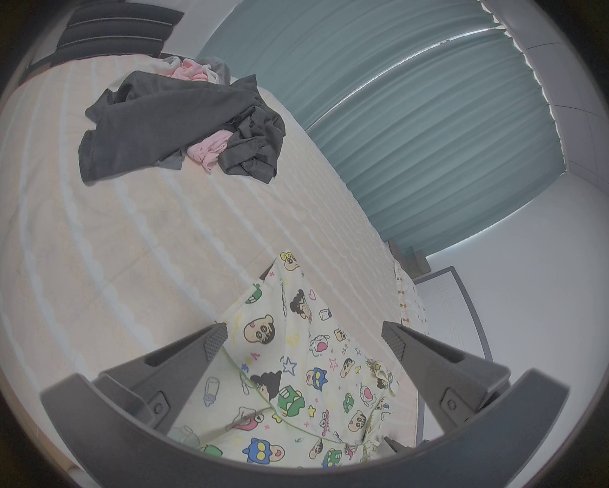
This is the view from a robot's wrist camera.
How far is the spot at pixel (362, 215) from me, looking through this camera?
roughly 103.3 centimeters
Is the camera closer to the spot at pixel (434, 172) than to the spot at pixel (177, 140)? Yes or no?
no
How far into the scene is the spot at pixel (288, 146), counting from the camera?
roughly 62.1 centimeters
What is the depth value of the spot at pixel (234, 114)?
roughly 25.6 centimeters
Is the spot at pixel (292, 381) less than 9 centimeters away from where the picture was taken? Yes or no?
no
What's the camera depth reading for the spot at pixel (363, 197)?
roughly 139.8 centimeters
